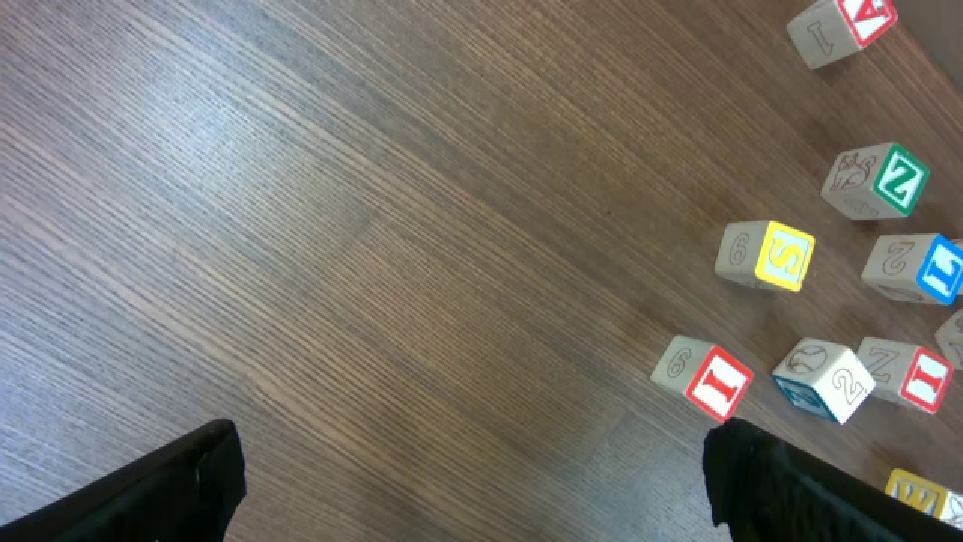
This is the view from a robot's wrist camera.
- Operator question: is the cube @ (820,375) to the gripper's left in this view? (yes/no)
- No.
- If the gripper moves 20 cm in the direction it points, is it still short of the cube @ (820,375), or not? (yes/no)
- No.
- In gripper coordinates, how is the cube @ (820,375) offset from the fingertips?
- Right: 17.7 cm; down: 8.8 cm; forward: 13.4 cm.
